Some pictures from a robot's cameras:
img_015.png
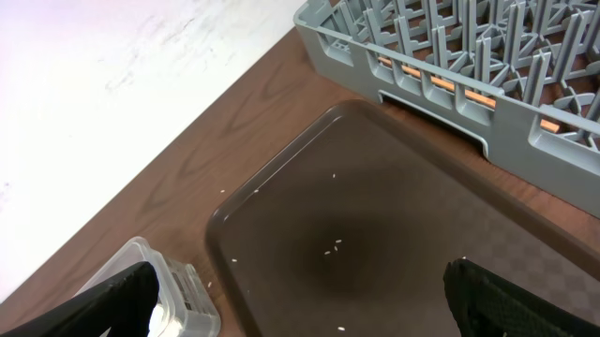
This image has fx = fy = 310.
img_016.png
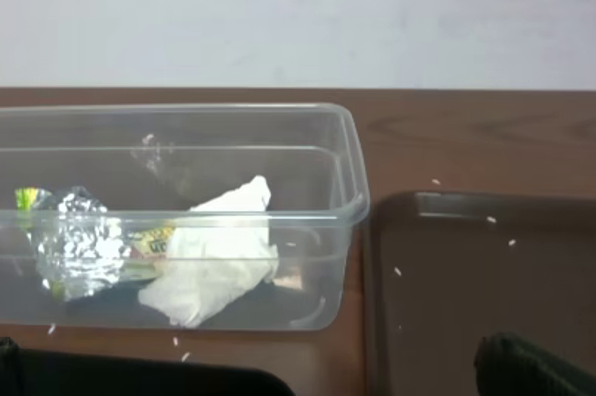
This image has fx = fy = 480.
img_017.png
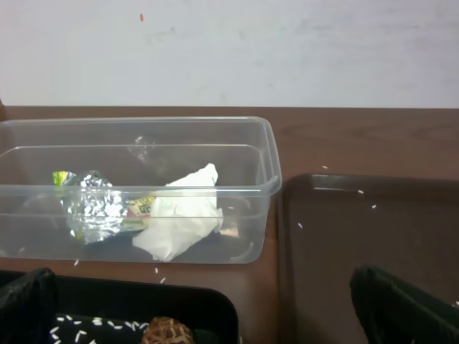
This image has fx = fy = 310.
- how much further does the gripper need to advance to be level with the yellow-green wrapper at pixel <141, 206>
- 5.8 inches
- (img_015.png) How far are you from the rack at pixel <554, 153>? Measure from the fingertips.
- 10.5 inches
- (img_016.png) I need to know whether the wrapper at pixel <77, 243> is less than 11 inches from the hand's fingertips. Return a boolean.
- True
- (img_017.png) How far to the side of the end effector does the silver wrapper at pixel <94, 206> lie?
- Left: 3.7 inches
